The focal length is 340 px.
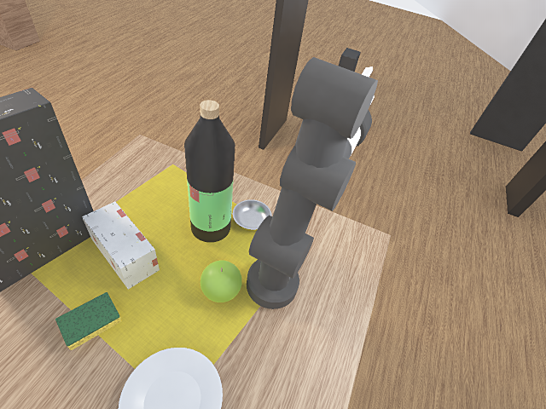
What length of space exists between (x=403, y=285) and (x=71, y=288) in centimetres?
130.0

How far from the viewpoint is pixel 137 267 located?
2.063 feet

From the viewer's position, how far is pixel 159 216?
77.3 cm

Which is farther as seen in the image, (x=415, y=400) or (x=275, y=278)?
(x=415, y=400)

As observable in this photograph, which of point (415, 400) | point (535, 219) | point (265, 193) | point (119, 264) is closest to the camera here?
point (119, 264)

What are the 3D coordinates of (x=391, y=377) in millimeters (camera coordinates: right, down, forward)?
(426, 622, 1238)

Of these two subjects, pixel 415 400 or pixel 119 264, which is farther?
pixel 415 400

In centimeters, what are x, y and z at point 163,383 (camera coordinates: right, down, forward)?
(-17.5, 28.6, 54.8)

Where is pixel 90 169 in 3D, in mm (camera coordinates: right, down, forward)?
(-917, -174, 1730)

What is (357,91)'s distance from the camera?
0.403m

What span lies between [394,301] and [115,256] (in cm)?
119.5

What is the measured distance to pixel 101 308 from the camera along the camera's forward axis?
23.41 inches

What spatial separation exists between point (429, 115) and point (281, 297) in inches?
92.30

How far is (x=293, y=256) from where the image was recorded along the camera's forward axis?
54.6 cm

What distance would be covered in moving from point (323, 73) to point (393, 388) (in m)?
1.192

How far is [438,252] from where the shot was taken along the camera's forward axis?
65.16 inches

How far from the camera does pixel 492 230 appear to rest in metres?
1.803

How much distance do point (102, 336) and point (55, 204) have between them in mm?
246

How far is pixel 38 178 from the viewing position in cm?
55.4

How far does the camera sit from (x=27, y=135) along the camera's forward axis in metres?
0.503

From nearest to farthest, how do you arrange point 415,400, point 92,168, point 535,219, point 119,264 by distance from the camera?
point 119,264 → point 415,400 → point 92,168 → point 535,219

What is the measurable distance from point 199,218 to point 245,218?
0.445ft

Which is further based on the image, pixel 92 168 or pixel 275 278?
pixel 92 168
